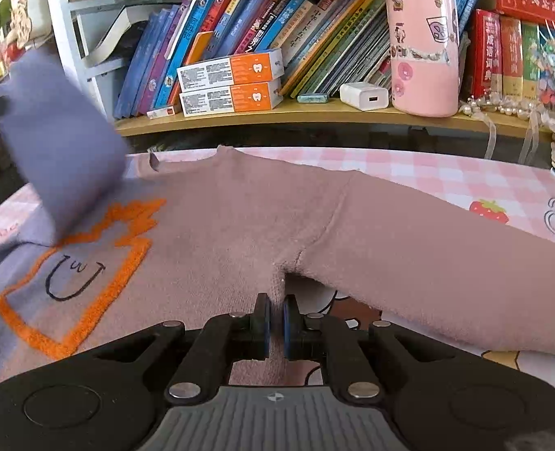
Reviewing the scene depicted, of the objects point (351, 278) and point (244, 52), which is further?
point (244, 52)

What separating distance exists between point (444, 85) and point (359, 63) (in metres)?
0.127

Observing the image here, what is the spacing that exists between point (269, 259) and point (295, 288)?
0.072 ft

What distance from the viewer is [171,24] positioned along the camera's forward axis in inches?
15.67

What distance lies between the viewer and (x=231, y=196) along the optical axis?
0.785 feet

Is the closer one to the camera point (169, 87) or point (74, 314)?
point (74, 314)

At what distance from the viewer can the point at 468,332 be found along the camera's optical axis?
120 mm

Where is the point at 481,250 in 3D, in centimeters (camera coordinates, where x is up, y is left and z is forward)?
(-1.5, -12.6, 15.6)

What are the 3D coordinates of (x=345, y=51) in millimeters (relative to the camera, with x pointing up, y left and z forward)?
(232, -92, 352)

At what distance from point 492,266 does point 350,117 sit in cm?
25.7

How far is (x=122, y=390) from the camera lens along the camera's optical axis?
0.166ft

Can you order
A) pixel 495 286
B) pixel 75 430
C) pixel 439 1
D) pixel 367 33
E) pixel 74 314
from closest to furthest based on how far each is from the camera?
pixel 75 430 → pixel 495 286 → pixel 74 314 → pixel 439 1 → pixel 367 33

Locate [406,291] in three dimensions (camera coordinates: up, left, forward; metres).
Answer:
(-0.033, -0.066, 0.142)

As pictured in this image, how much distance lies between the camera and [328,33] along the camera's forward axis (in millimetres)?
333

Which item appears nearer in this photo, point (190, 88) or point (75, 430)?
point (75, 430)

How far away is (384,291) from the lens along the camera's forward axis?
144 mm

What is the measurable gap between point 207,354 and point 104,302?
128 millimetres

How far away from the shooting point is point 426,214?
189mm

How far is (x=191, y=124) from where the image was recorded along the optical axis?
16.77 inches

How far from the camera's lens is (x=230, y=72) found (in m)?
0.368

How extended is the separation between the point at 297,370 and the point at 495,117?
1.186 feet

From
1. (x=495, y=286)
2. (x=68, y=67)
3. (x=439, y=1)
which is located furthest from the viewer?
(x=68, y=67)

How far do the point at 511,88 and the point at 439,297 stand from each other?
42.9 cm
